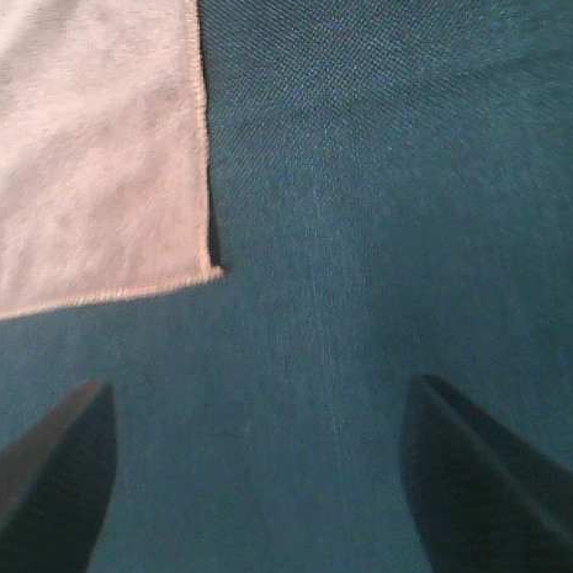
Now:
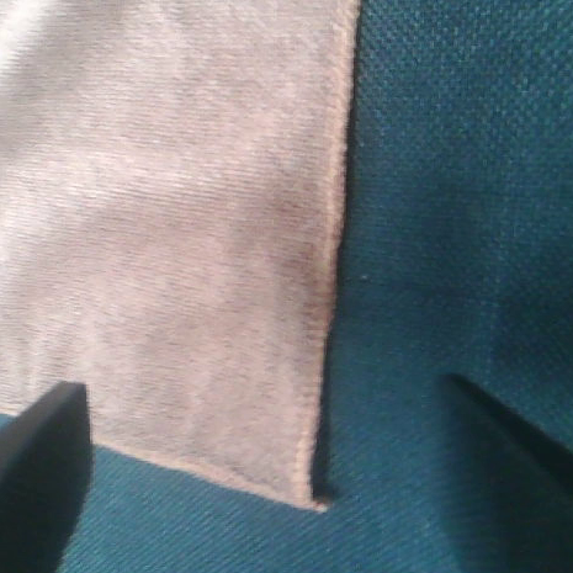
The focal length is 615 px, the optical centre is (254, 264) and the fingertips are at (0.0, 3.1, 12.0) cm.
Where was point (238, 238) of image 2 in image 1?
[146, 122]
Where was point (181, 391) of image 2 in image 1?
[118, 239]
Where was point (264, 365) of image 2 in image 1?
[172, 197]
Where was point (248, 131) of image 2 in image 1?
[145, 64]
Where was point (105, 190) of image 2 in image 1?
[58, 122]
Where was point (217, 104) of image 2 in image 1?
[126, 56]
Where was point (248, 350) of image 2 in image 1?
[161, 192]
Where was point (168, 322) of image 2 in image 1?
[106, 194]
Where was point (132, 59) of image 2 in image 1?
[72, 47]
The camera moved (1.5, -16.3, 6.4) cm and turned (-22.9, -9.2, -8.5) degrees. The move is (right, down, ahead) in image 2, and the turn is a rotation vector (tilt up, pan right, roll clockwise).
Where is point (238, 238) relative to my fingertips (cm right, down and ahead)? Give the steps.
In image 1: (146, 122)
Lens distortion: small
Corrected for the turn = (146, 122) rotated by (22.9, 9.2, 8.5) degrees = (282, -187)
Parallax in y = -187 − 238 = -425 px
Pixels from centre = -187 − 264 = -451 px
Depth = (focal length × move down − pixels from centre × move ahead) ÷ parallax = (615 × (-16.3) − (-451) × 6.4) ÷ (-425) = (-10024.5 − (-2886.4)) ÷ (-425) = -7138.1 ÷ (-425) = 16.8 cm
Right of the camera = (x − centre x) × depth ÷ focal length = (238 − 254) × 16.8 ÷ 615 = -0.4 cm
Down from the camera = (y − centre y) × depth ÷ focal length = (238 − 264) × 16.8 ÷ 615 = -0.7 cm
From the fingertips = (right, down, depth) − fingertips = (-0.4, -0.7, 16.8) − (0.0, 3.1, 12.0) = (-0.4, -3.8, 4.8) cm
Between the fingers? no
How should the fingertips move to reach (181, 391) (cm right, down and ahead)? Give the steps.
In image 1: (118, 239)
Lens distortion: small
Corrected for the turn = (118, 239) rotated by (22.9, 9.2, 8.5) degrees = (236, -37)
Parallax in y = -37 − 391 = -428 px
Pixels from centre = -37 − 264 = -301 px
Depth = (focal length × move down − pixels from centre × move ahead) ÷ parallax = (615 × (-16.3) − (-301) × 6.4) ÷ (-428) = (-10024.5 − (-1926.4)) ÷ (-428) = -8098.1 ÷ (-428) = 18.9 cm
Right of the camera = (x − centre x) × depth ÷ focal length = (181 − 254) × 18.9 ÷ 615 = -2.2 cm
Down from the camera = (y − centre y) × depth ÷ focal length = (391 − 264) × 18.9 ÷ 615 = 3.9 cm
From the fingertips = (right, down, depth) − fingertips = (-2.2, 3.9, 18.9) − (0.0, 3.1, 12.0) = (-2.2, 0.8, 6.9) cm
Between the fingers? no
